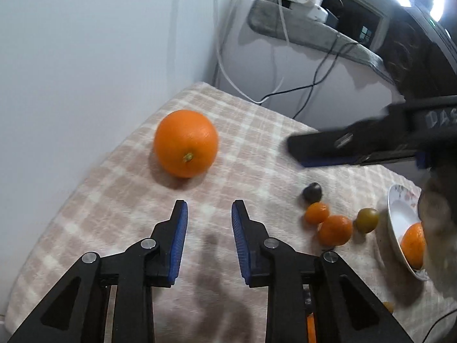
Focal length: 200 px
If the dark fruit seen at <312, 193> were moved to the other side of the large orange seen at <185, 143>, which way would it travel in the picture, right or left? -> left
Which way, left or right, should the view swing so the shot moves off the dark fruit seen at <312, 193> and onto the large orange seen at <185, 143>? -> left
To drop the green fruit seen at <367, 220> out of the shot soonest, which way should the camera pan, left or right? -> left
